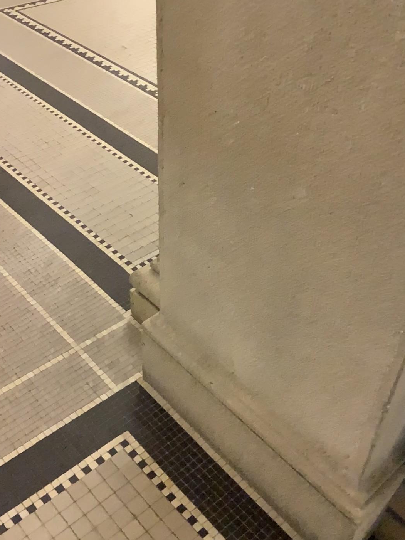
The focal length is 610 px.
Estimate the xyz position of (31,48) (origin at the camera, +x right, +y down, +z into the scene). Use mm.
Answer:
(-1025, -1334, 3644)

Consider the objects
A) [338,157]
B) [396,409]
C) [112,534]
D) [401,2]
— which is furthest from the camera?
[112,534]

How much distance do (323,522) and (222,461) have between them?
0.99ft

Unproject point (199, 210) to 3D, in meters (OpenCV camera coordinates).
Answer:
(-0.01, -0.12, 1.26)

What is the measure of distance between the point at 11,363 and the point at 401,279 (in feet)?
4.07

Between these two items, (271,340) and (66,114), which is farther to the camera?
(66,114)

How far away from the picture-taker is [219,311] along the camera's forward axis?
136cm

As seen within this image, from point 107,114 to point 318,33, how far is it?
2283mm

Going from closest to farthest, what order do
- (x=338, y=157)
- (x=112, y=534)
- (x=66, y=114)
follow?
(x=338, y=157)
(x=112, y=534)
(x=66, y=114)

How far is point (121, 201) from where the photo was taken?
2.45 metres

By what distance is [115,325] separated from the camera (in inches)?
75.8

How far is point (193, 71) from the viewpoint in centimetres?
108

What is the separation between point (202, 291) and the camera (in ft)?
4.53

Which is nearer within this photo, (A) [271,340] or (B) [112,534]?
(A) [271,340]

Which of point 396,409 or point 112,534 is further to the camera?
point 112,534

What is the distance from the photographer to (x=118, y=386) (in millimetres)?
1753

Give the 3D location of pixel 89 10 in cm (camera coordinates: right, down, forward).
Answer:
(-77, -177, 415)

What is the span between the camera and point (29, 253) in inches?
86.0

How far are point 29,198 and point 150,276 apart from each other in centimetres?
88

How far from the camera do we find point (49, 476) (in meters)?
1.52

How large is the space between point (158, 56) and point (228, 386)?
75 centimetres

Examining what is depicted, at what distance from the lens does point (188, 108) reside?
1.15 m

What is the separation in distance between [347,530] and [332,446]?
0.23 m
